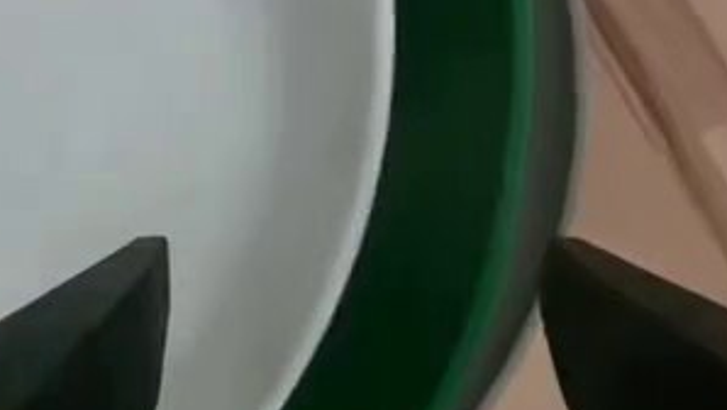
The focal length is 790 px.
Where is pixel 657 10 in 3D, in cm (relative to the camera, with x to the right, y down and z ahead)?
(6.9, -4.6, 18.9)

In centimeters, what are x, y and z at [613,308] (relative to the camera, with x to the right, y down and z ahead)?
(2.7, 1.1, 9.0)

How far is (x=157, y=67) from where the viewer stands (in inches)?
7.05

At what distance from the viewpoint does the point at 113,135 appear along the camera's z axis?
0.183m

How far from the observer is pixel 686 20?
0.189 metres

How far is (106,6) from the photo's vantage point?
7.07 inches

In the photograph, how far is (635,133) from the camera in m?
0.192

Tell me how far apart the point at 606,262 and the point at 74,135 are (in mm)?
132

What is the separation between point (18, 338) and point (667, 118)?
0.161m

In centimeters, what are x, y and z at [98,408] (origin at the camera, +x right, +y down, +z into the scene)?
(-2.6, 2.0, 7.7)

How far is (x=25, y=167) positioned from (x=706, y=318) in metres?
0.156

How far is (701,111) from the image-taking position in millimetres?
191

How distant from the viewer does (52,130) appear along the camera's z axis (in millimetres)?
185

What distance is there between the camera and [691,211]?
0.636 feet

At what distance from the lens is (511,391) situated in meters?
0.200

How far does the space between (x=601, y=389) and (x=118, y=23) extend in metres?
0.135
